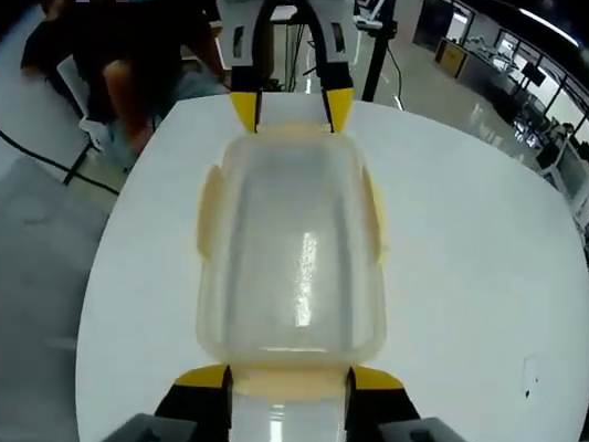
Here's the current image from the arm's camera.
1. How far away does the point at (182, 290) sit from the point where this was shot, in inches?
The point at (182, 290) sits about 7.6 inches away.
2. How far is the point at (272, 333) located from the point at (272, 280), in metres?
Around 0.042 metres, point to point.
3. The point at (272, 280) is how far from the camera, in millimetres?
179 millimetres or so.
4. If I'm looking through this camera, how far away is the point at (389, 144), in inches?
That's 12.7 inches.
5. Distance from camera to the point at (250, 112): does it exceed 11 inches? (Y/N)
N
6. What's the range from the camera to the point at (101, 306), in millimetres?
About 174 millimetres.
